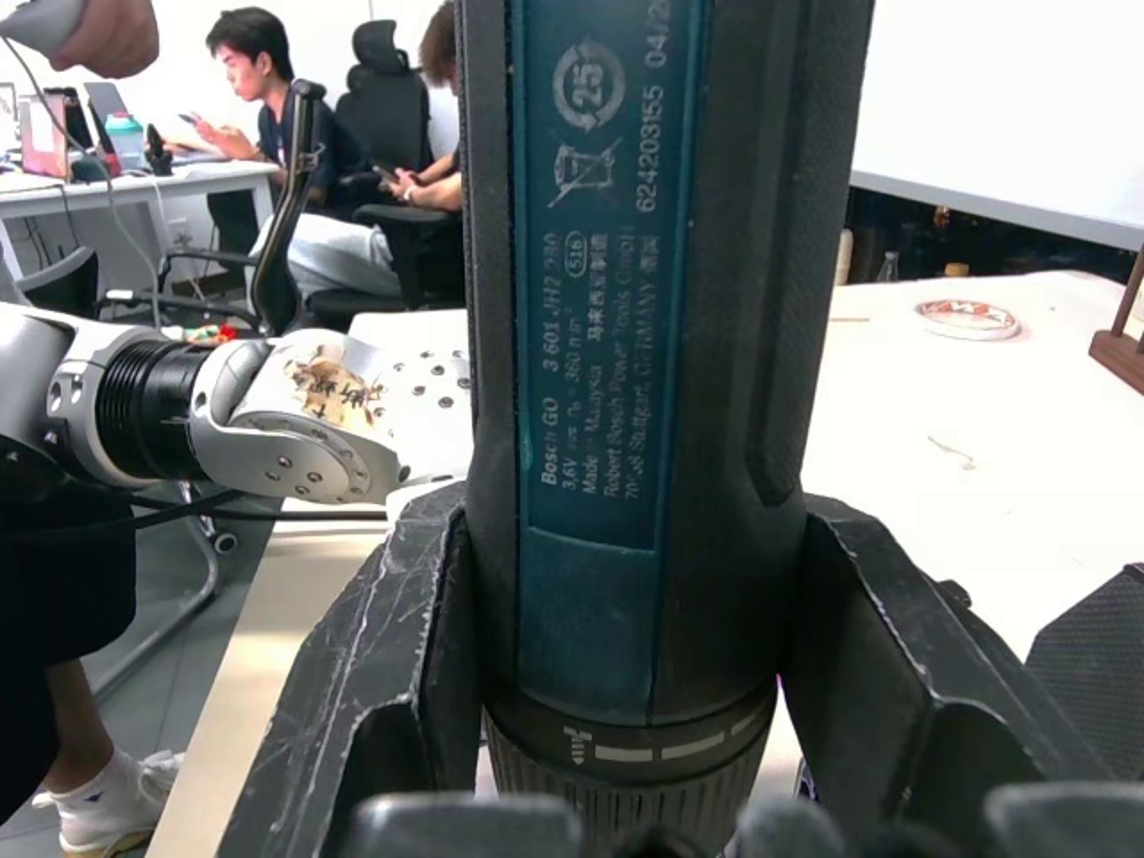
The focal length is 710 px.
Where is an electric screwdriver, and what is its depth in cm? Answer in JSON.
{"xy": [656, 168], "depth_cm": 5.7}
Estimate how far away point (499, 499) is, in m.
0.07
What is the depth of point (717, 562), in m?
0.07
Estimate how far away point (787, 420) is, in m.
0.07
